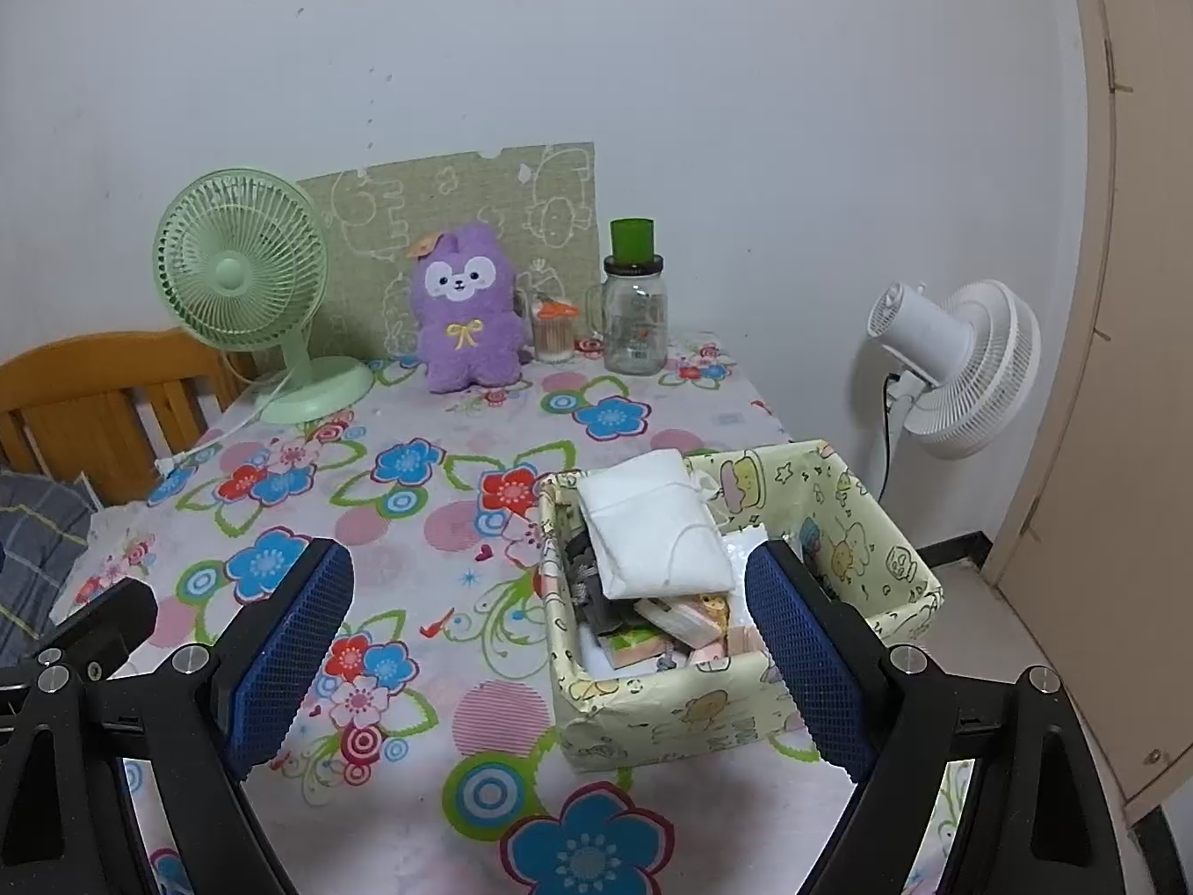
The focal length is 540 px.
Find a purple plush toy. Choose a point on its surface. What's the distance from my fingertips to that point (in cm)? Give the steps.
Where the fingertips would meet: pixel (552, 547), depth ~ 12.9 cm
Purple plush toy: pixel (461, 294), depth ~ 65.2 cm
Ahead = object depth - fingertip depth = 65.2 - 12.9 = 52.3 cm
Right of the fingertips ~ -10.6 cm
Down from the fingertips ~ -16.5 cm
Total distance = sqrt(ahead**2 + right**2 + down**2) = sqrt(52.3**2 + (-10.6)**2 + (-16.5)**2) = 55.9 cm
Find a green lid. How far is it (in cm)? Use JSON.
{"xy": [632, 234], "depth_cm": 59.7}
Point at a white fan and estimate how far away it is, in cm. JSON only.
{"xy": [969, 353], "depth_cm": 60.2}
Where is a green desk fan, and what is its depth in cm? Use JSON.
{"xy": [242, 250], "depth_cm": 49.3}
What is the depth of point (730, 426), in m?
0.542
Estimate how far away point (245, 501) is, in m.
0.488
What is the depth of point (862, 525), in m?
0.274
